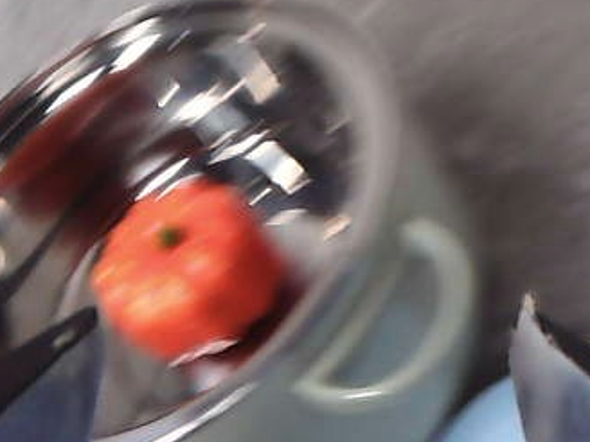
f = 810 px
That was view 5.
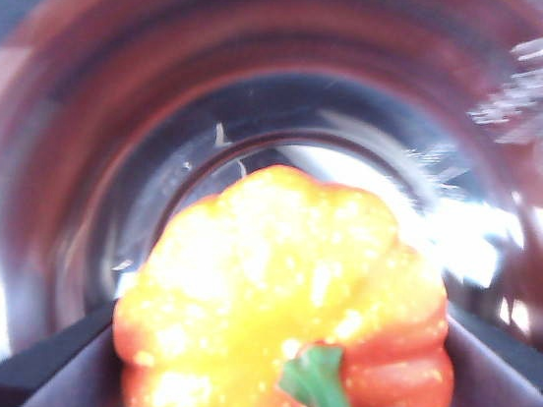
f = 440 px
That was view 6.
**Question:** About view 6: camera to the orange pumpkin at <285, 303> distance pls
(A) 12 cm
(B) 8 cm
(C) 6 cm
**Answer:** B

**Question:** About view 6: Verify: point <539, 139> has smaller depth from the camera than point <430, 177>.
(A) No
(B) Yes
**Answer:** B

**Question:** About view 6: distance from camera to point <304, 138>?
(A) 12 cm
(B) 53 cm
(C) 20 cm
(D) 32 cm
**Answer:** C

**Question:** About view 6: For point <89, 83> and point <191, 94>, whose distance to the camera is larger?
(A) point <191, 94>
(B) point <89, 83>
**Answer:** A

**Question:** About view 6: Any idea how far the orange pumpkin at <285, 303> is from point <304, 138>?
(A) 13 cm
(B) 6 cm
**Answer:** A

